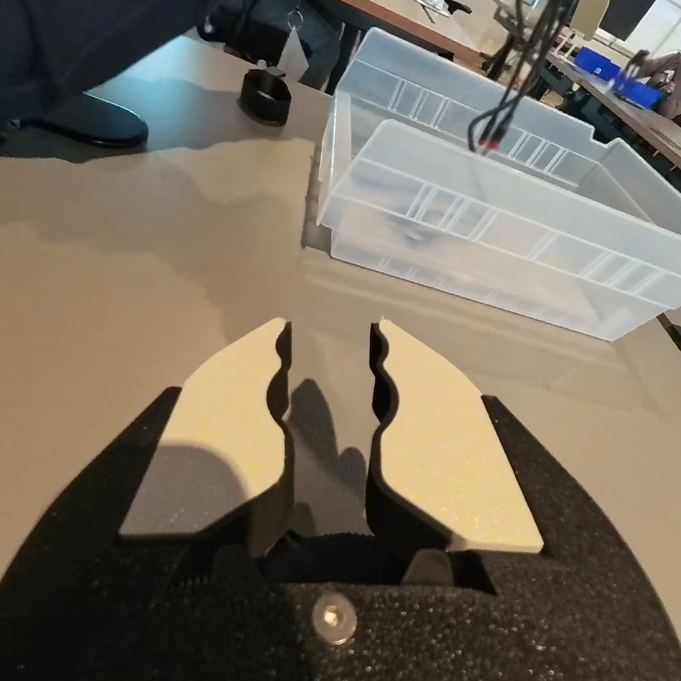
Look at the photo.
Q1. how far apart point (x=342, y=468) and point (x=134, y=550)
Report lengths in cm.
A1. approx. 13.2 cm

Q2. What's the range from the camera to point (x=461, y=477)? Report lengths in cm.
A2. approx. 7.4 cm

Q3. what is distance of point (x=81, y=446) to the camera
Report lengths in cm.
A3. approx. 15.0 cm

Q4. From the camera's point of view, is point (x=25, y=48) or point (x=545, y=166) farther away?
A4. point (x=545, y=166)

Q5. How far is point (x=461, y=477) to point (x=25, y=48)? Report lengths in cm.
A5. approx. 28.0 cm

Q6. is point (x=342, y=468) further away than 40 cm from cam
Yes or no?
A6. no

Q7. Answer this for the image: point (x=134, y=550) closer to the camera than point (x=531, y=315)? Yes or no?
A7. yes

